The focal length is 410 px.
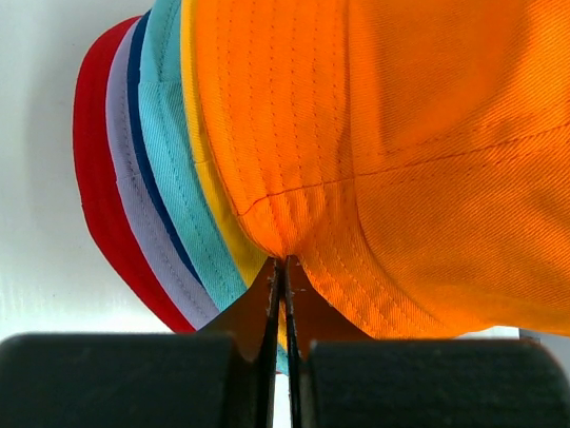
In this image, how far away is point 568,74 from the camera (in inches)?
4.34

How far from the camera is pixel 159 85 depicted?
0.143 m

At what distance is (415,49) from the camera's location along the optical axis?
130mm

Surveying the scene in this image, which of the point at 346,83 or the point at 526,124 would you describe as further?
the point at 346,83

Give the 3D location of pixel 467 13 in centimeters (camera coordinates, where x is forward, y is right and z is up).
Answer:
(12.0, 5.4, 6.0)

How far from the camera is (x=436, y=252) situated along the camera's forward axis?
13.7cm

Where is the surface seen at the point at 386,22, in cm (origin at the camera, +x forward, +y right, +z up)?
(13.3, 3.3, 6.3)

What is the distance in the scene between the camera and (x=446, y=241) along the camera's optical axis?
13.4 cm

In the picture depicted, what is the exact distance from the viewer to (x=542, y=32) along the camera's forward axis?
4.26 inches

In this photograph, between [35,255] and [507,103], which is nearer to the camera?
[507,103]

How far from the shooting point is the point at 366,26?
137 millimetres

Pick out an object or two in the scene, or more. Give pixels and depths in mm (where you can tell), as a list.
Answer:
- orange hat (419, 119): 132 mm
- red hat (93, 151)
- dark blue hat (141, 98)
- yellow hat (209, 188)
- teal hat (172, 151)
- lilac hat (122, 151)

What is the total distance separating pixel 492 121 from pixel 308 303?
77mm

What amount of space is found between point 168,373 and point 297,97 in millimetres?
125

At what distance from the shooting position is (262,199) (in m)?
0.143

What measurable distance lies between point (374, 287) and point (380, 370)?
12.0cm

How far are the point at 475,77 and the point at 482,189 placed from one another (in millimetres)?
34

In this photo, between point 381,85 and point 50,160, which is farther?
point 50,160
